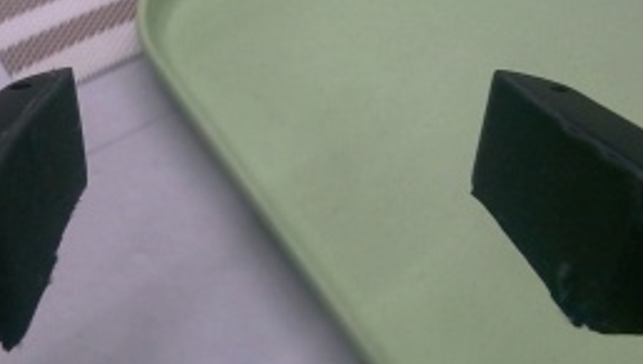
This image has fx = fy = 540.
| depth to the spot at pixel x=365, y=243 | 15.6 centimetres |
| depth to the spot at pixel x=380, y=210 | 15.9 centimetres |
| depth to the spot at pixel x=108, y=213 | 14.9 centimetres |
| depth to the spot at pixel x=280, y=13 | 18.4 centimetres |
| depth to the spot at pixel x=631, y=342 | 16.1 centimetres |
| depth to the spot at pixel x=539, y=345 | 15.4 centimetres |
